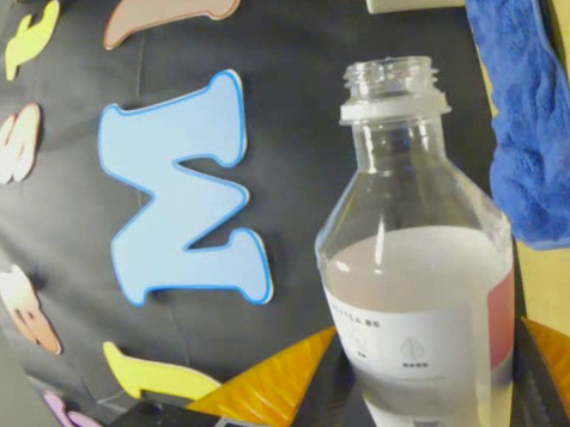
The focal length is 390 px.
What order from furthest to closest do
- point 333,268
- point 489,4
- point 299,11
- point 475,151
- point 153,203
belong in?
1. point 153,203
2. point 299,11
3. point 475,151
4. point 489,4
5. point 333,268

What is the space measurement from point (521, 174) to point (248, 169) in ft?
1.288

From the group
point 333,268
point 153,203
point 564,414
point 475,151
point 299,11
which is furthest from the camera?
point 153,203

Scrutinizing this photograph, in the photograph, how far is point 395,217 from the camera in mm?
98

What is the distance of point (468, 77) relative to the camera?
18.97 inches

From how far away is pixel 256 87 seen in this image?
580mm

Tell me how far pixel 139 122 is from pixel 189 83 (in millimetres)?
125

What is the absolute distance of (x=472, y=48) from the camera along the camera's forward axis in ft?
1.568

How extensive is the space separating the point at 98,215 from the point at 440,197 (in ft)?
2.354

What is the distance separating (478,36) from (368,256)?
16.31 inches

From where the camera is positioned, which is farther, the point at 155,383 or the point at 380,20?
the point at 155,383

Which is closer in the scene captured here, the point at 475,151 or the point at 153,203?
the point at 475,151

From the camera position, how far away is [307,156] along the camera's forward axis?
0.553 m

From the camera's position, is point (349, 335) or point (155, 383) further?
point (155, 383)

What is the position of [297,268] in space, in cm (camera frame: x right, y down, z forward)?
(1.5, 9.1, 56.1)

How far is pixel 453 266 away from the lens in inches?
3.57

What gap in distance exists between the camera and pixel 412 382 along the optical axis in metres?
0.103

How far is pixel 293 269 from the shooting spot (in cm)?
56.3

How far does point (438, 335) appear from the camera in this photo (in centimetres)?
9.4

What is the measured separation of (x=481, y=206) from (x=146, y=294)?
2.164 ft

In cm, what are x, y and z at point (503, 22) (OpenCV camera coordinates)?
(20.5, -21.6, 28.7)

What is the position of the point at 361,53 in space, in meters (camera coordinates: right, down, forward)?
(0.104, -0.276, 0.528)

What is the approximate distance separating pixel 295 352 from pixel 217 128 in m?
0.522
